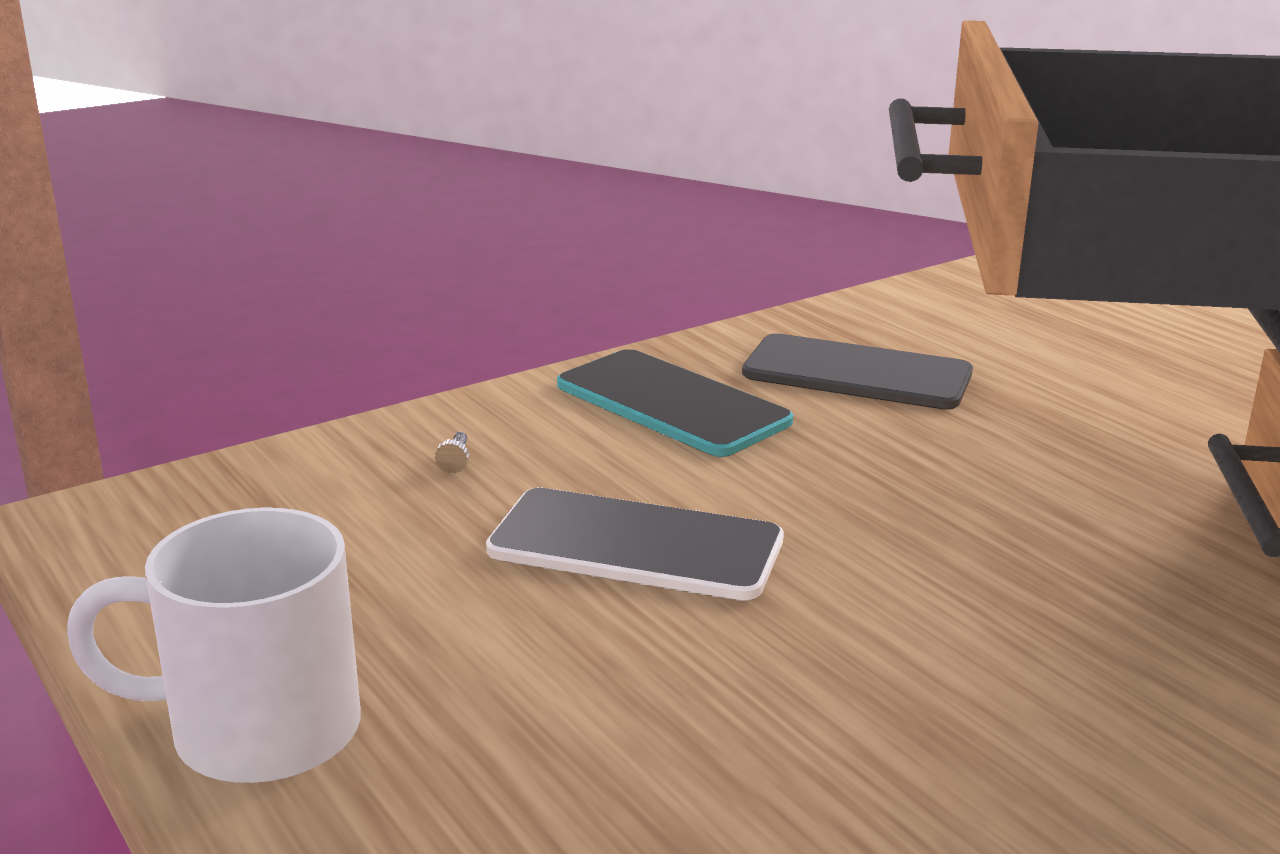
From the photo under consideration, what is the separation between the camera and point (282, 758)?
571 millimetres

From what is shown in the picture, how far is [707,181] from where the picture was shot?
13.211 ft

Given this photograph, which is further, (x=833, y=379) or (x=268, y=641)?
(x=833, y=379)

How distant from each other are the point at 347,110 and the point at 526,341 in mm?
1940

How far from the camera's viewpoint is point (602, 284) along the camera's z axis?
326.8cm

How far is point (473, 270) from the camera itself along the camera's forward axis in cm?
334.8

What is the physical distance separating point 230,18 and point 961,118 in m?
4.408

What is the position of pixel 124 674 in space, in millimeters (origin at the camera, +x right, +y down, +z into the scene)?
(-213, 102, 591)

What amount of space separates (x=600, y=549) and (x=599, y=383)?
20.6cm

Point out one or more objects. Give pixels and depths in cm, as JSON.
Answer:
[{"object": "mug", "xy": [241, 657], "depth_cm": 54.6}, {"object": "phone", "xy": [859, 370], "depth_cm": 92.9}]

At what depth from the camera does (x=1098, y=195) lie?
543mm

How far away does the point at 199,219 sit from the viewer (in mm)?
3687

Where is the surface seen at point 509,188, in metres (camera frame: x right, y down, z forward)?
(-0.362, -0.661, 3.958)

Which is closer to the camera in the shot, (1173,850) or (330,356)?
(1173,850)

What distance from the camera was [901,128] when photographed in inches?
25.16

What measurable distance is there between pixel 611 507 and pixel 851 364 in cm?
24.9

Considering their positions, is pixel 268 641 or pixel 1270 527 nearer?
pixel 268 641

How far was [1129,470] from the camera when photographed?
32.36 inches
